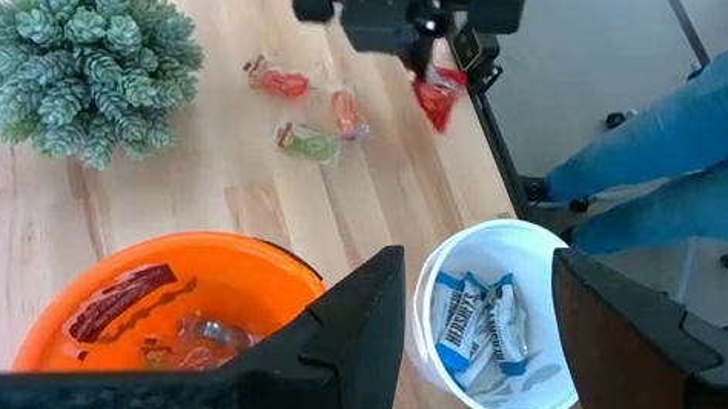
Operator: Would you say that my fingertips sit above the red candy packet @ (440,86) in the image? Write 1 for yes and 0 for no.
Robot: 0
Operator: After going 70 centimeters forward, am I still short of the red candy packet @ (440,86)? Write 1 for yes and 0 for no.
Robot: 0
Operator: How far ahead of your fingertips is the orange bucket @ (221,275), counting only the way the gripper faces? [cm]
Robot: 19.6
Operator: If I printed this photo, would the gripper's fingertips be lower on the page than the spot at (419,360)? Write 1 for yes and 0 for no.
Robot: 0
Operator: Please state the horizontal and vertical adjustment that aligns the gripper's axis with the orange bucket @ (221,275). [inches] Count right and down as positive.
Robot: -6.1, 4.7
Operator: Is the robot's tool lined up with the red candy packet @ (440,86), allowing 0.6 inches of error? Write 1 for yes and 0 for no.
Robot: 0
